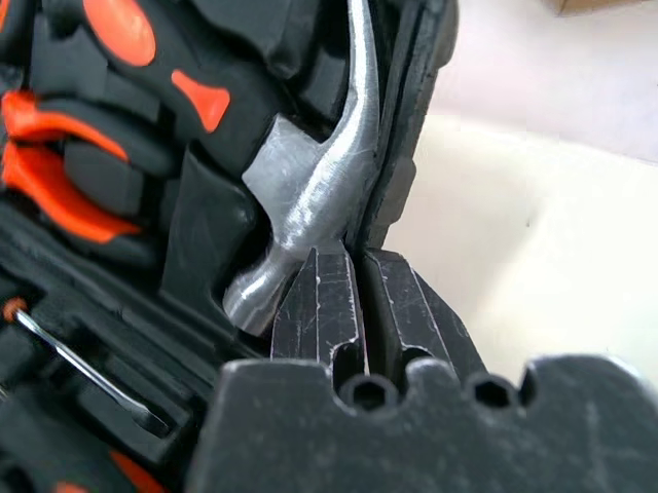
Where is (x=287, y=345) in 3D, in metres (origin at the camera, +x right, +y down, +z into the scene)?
(-0.006, 0.016, 0.066)

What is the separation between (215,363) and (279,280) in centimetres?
4.0

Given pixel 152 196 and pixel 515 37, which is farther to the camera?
pixel 515 37

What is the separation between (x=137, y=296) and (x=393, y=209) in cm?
9.7

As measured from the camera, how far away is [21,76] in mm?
177

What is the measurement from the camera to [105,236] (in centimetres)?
16.0

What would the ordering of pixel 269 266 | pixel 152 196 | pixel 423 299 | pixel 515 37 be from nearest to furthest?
pixel 423 299
pixel 269 266
pixel 152 196
pixel 515 37

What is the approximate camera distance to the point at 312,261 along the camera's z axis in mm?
94

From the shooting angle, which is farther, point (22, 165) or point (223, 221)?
point (22, 165)

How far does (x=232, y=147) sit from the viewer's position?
114 mm

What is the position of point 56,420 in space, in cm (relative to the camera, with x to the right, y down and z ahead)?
(-9.7, 6.4, 14.7)

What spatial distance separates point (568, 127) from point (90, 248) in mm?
234

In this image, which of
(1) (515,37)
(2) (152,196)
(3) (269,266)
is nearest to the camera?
(3) (269,266)

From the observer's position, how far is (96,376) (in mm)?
149

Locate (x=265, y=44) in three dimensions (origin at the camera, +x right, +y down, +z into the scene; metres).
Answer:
(-0.015, -0.052, 0.107)

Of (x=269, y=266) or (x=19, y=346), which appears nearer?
(x=269, y=266)

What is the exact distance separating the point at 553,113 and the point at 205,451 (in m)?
0.242

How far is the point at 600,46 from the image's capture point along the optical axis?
9.60 inches

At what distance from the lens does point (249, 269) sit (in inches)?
4.81

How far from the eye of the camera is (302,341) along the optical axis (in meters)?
0.065

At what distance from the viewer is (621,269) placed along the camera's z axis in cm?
17.0

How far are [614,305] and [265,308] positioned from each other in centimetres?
13.9

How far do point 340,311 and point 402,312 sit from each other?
0.036ft
